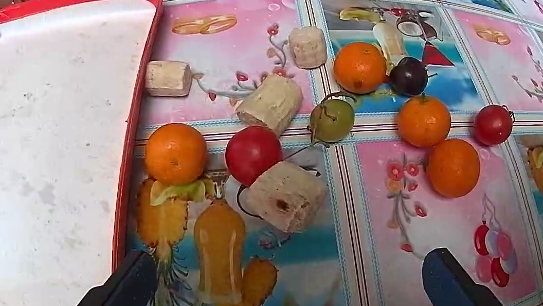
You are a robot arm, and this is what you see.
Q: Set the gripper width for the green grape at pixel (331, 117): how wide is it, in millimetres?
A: Somewhere near 27 millimetres.
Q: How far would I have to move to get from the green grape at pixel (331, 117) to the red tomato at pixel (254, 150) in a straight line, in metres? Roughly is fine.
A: About 0.05 metres, straight-line.
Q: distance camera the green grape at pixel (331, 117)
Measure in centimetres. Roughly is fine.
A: About 18 centimetres.
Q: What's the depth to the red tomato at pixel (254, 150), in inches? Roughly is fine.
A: Roughly 6 inches.
